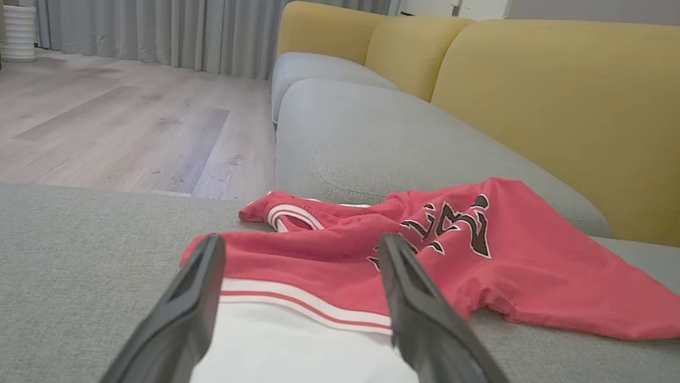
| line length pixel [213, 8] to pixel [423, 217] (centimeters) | 347.0 |
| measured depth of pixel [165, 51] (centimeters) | 328.3 |
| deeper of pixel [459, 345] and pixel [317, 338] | pixel [317, 338] |
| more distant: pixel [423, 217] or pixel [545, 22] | pixel [545, 22] |
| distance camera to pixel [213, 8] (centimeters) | 324.0 |
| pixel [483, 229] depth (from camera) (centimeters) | 38.7 |
